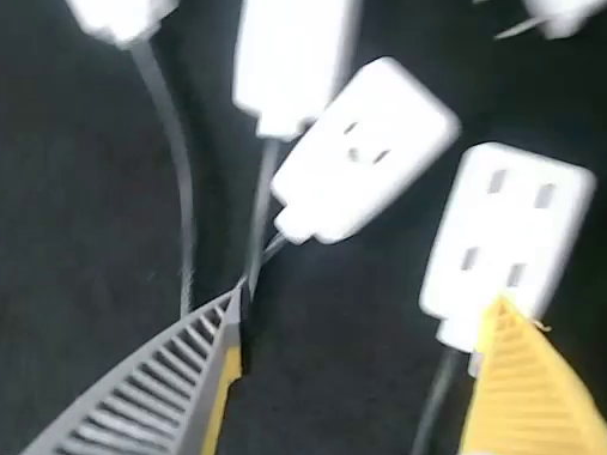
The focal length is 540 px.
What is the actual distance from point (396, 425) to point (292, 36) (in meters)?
0.125

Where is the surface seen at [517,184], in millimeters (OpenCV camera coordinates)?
(58, -12, 151)

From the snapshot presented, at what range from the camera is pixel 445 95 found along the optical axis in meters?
0.173

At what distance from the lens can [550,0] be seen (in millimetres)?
156

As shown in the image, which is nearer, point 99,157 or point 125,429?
point 125,429

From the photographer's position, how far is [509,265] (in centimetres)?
15.1

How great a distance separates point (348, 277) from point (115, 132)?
0.335 feet

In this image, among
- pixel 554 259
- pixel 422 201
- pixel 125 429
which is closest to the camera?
pixel 125 429

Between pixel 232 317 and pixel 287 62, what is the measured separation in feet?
0.283

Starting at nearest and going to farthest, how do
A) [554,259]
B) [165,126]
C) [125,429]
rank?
[125,429], [554,259], [165,126]

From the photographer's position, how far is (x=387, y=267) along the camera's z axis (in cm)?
17.6

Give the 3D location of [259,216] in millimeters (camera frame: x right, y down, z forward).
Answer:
(-15, -4, 186)

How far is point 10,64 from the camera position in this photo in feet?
0.700

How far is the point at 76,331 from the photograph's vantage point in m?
0.203

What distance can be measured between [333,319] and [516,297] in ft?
0.186

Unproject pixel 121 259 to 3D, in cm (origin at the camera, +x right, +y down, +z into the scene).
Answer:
(-6.8, 1.2, 19.9)

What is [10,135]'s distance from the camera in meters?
0.213

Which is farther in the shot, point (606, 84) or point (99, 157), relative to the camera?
point (99, 157)

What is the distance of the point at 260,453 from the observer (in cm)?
18.4

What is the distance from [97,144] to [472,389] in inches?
6.13

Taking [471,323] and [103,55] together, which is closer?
[471,323]

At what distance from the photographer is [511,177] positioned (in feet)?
0.497

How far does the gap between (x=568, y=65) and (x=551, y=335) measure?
3.13 inches
